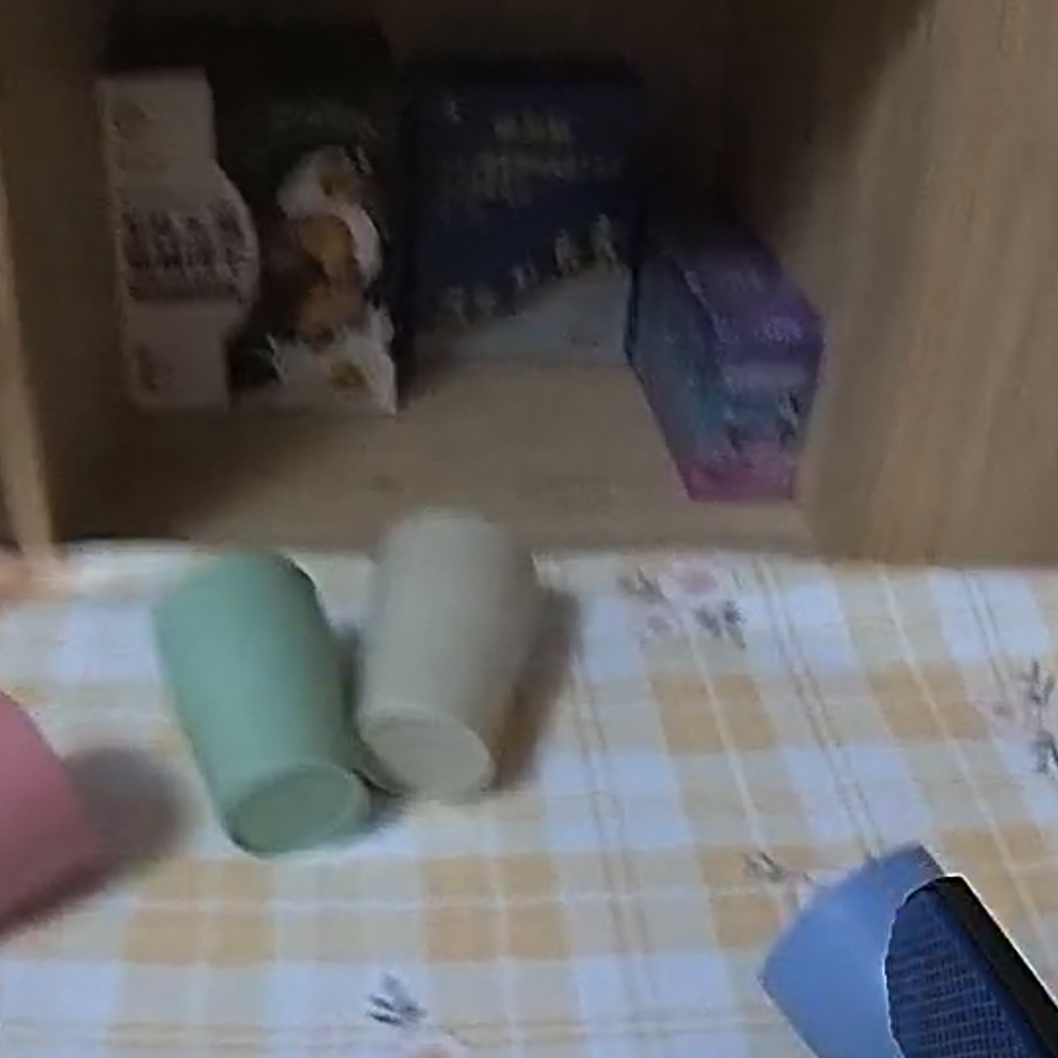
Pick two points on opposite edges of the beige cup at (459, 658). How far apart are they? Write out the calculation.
Physical span ≈ 6.4 cm
Endpoints: (363, 643), (522, 669)
Span in the image = sqrt((522 - 363)^2 + (669 - 643)^2) = 161 px
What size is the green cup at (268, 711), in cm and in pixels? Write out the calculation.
Physical span ≈ 12.0 cm
Endpoints: (220, 557), (311, 848)
Span in the image = sqrt((311 - 220)^2 + (848 - 557)^2) = 305 px
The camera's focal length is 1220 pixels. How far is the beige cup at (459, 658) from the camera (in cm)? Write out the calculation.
Depth = focal length * physical span / span in the image = 1220 * 6.4 / 161 = 48.5 cm
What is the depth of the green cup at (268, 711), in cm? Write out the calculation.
Depth = focal length * physical span / span in the image = 1220 * 12.0 / 305 = 48.0 cm
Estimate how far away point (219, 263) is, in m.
0.705
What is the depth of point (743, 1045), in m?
0.381
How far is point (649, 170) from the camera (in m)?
0.763
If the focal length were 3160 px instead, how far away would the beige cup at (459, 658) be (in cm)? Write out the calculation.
Depth = focal length * physical span / span in the image = 3160 * 6.4 / 161 = 125.6 cm
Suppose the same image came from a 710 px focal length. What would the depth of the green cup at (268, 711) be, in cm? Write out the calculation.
Depth = focal length * physical span / span in the image = 710 * 12.0 / 305 = 27.9 cm
